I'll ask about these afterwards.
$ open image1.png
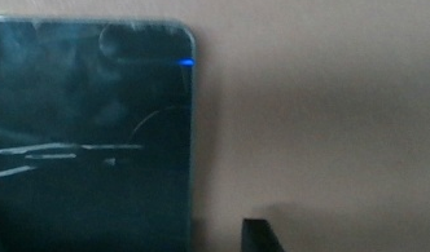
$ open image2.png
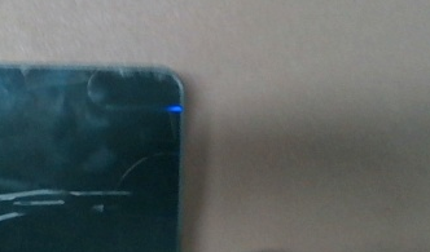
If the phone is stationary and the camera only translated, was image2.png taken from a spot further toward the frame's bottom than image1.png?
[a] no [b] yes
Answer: a
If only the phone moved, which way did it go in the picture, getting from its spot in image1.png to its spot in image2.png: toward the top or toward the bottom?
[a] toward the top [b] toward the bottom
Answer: b
